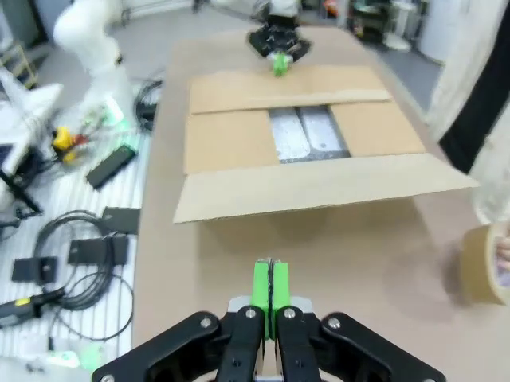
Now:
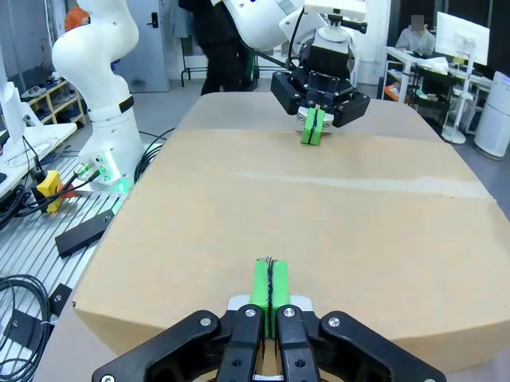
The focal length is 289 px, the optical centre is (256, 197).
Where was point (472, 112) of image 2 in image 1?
[414, 20]
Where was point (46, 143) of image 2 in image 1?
[41, 107]
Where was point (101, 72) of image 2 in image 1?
[97, 38]
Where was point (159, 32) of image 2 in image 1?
out of view
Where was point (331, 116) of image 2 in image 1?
[291, 56]
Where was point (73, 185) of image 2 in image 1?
[85, 133]
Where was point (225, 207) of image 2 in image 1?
[244, 115]
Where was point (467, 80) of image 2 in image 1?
out of view
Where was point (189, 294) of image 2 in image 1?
[244, 152]
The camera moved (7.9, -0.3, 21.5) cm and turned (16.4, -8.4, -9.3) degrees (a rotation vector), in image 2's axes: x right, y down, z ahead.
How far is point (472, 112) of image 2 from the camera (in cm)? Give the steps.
Match in image 1: (414, 20)
Lens distortion: too large to triangulate
Depth by eye ≈ 249.9 cm
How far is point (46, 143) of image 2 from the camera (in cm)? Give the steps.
Match in image 1: (41, 107)
Lens distortion: too large to triangulate
Depth by eye ≈ 76.4 cm
